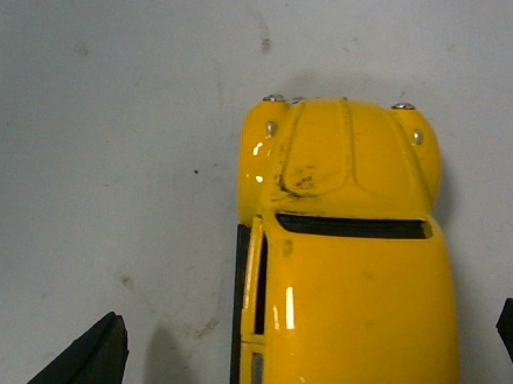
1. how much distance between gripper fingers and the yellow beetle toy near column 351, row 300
21 mm
